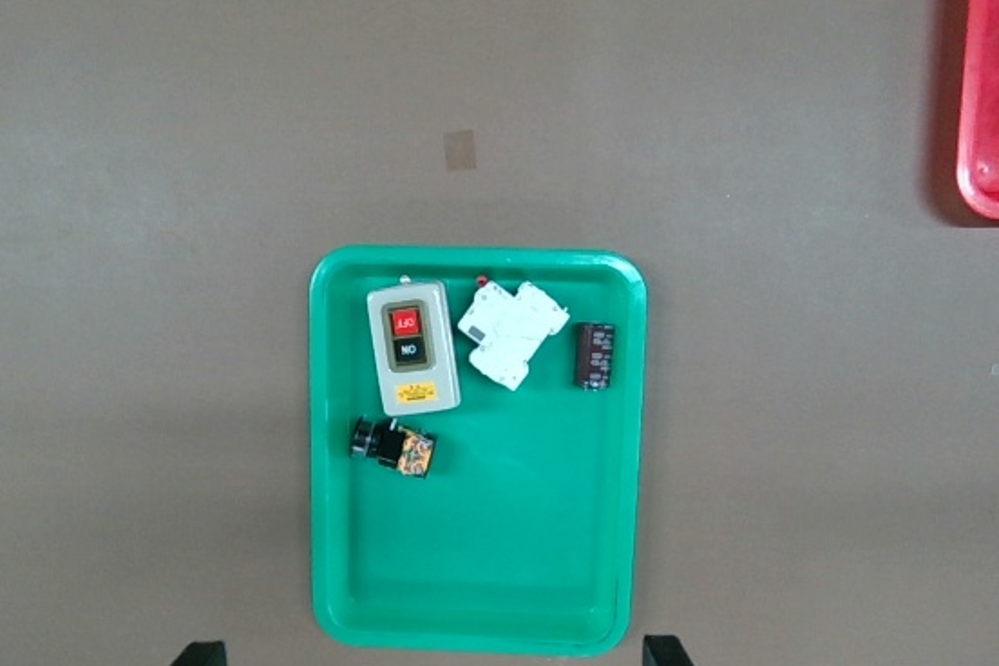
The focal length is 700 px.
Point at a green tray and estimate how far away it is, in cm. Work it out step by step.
Location: (500, 554)
Edges: (469, 648), (479, 248)
Size in the image = sqrt((479 - 469)**2 + (648 - 248)**2) = 400 px
True size ~ 33.0 cm
Depth = focal length * true size / size in the image = 700 * 33.0 / 400 = 57.8 cm
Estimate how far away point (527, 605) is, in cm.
60.7
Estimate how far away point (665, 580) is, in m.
0.600
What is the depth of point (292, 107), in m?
0.564
